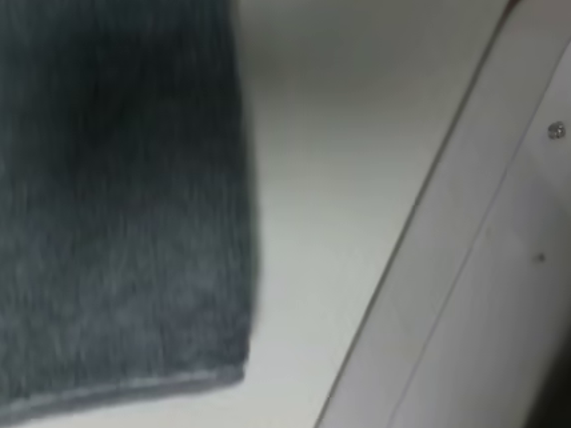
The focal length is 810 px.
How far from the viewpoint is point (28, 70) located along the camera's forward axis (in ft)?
0.61

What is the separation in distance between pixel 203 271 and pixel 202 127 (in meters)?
0.04

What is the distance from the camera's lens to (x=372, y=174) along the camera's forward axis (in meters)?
0.22

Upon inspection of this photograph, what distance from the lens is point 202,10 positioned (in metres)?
0.20

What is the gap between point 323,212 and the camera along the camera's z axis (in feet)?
0.72

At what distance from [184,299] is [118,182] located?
3.5cm

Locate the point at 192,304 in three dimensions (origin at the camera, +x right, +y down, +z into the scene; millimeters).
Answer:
(-24, 24, 209)

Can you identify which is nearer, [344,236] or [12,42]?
[12,42]

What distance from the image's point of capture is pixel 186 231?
8.11 inches

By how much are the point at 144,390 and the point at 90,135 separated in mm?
68

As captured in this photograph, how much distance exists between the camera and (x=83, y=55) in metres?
0.19

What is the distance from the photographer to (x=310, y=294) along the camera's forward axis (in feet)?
0.73

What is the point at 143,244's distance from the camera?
20.4cm

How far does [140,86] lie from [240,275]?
56 mm

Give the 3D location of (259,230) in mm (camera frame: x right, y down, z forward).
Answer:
(-7, 4, 215)

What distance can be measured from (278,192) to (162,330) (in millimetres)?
47

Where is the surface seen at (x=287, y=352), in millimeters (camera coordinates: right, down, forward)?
(1, 38, 223)

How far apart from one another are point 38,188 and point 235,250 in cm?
5.2

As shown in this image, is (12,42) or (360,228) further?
(360,228)

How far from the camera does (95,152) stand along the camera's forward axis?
0.639 feet
